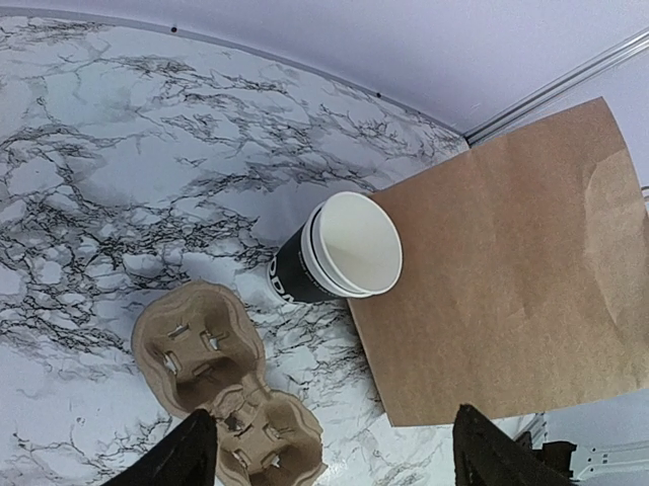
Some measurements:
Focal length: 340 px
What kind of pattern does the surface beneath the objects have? A white and grey marble pattern
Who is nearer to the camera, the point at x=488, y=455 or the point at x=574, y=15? the point at x=488, y=455
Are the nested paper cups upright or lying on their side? The nested paper cups are lying on their side.
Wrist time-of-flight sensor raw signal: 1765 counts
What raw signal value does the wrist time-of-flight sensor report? The wrist time-of-flight sensor reports a raw signal of 1765 counts.
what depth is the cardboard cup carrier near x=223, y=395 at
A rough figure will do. approx. 10 inches
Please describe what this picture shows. The picture shows nested paper cups, a moulded pulp cup carrier and a sheet of brown paper or card on a marble-patterned surface, with dark gripper fingers at the lower edge.
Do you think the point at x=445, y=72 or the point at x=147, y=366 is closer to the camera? the point at x=147, y=366
